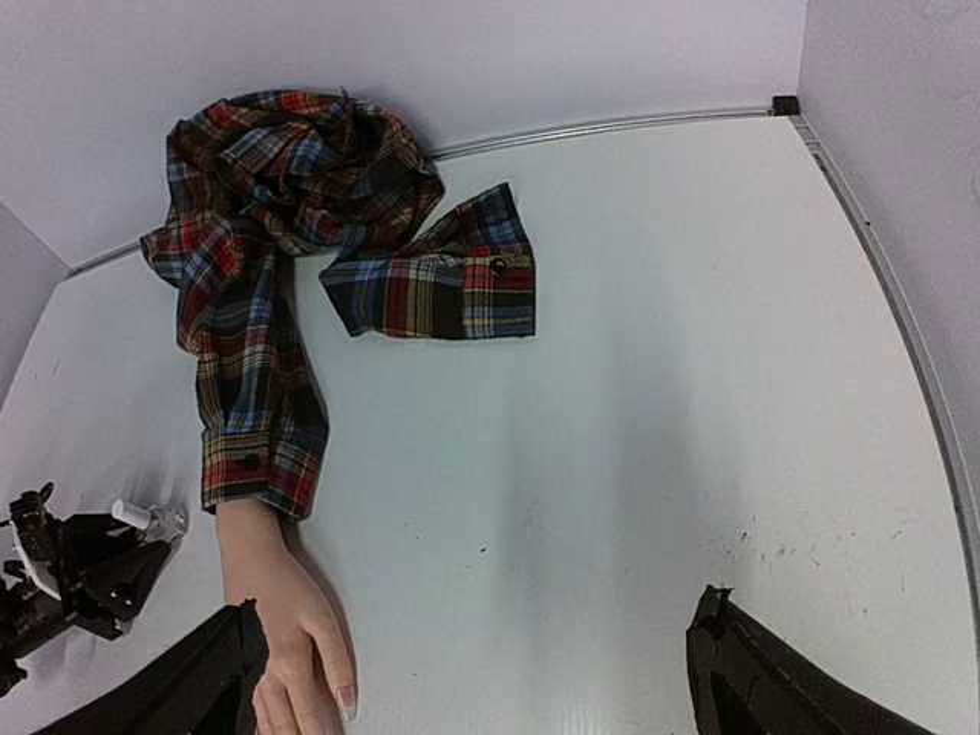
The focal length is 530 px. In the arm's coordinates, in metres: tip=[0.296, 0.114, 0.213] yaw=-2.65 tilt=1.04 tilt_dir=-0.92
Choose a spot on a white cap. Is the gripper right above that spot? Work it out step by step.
White cap: pixel (127, 513)
Where the gripper would land: (582, 650)
Error right in the picture ≈ -0.332 m
Error up in the picture ≈ 0.080 m
Picture right, in the arm's axes = (cos(yaw), sin(yaw)) = (cos(-2.65), sin(-2.65)) = (-0.882, -0.472)
Picture up, in the arm's axes = (-sin(yaw), cos(yaw)) = (0.472, -0.882)
Move = error right × picture right + error up × picture up = -0.332 × (-0.882, -0.472) + 0.080 × (0.472, -0.882) = (0.331, 0.086) m
Target = tip + move = (0.296, 0.114) + (0.331, 0.086) = (0.627, 0.200) m
Length of the move = √(0.331² + 0.086²) = 0.342 m
Lined up (within 0.02 m)? 0.342 ≥ 0.02, so no
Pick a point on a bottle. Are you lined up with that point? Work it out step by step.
Bottle: pixel (161, 524)
Where the gripper would land: (582, 650)
Error right in the picture ≈ -0.331 m
Error up in the picture ≈ 0.084 m
Picture right, in the arm's axes = (cos(yaw), sin(yaw)) = (cos(-2.65), sin(-2.65)) = (-0.882, -0.472)
Picture up, in the arm's axes = (-sin(yaw), cos(yaw)) = (0.472, -0.882)
Move = error right × picture right + error up × picture up = -0.331 × (-0.882, -0.472) + 0.084 × (0.472, -0.882) = (0.332, 0.082) m
Target = tip + move = (0.296, 0.114) + (0.332, 0.082) = (0.628, 0.196) m
Length of the move = √(0.332² + 0.082²) = 0.342 m
Lined up (within 0.02 m)? 0.342 ≥ 0.02, so no
